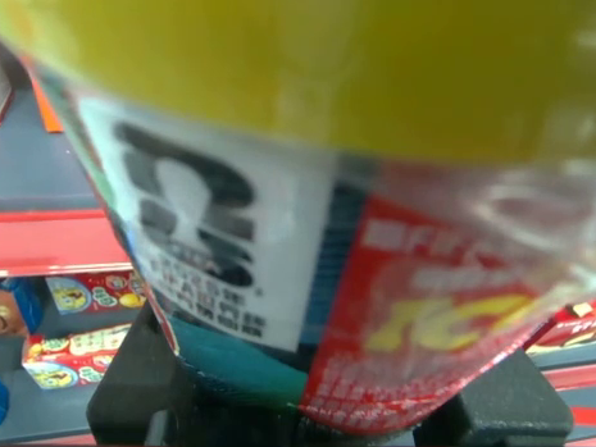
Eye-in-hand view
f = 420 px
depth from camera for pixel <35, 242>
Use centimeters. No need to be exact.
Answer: 23 centimeters
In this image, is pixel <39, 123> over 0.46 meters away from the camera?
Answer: no
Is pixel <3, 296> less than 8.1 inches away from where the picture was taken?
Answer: no
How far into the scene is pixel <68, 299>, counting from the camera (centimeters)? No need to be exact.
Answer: 57 centimeters
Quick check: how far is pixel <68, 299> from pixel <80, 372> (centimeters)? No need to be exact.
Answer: 10 centimeters
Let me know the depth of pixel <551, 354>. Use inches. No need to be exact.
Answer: 29 inches
